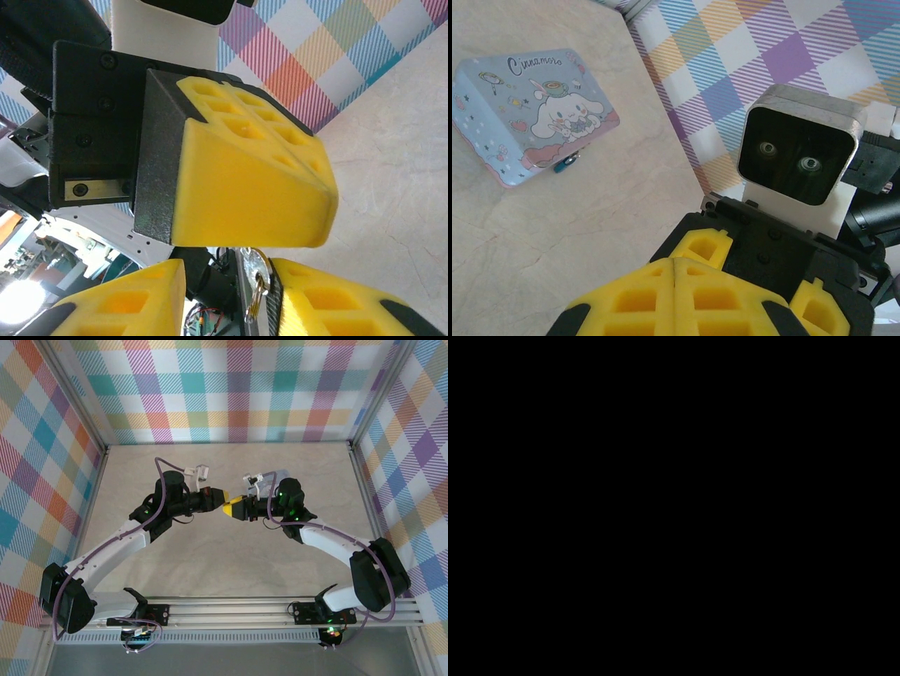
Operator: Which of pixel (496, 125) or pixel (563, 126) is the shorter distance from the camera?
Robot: Pixel (496, 125)
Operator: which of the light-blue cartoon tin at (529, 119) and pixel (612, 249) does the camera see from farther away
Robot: Pixel (612, 249)
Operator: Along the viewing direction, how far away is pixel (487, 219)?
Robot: About 297 millimeters
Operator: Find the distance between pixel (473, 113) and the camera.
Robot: About 282 millimeters
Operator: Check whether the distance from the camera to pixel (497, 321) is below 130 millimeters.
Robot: Nope
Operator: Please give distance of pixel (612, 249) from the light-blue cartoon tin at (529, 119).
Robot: About 220 millimeters
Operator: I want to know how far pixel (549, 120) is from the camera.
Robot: About 317 millimeters
